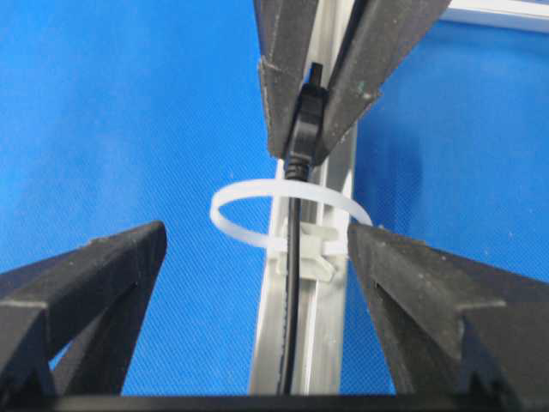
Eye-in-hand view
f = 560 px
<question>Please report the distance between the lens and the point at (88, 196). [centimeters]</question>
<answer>23.3 centimeters</answer>
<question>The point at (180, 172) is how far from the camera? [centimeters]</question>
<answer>23.9 centimeters</answer>
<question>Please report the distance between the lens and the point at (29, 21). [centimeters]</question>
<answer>27.2 centimeters</answer>
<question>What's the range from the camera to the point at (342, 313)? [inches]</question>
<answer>7.4 inches</answer>
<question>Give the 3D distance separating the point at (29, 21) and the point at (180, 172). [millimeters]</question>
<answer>115 millimeters</answer>
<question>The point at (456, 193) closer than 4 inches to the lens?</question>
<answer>no</answer>
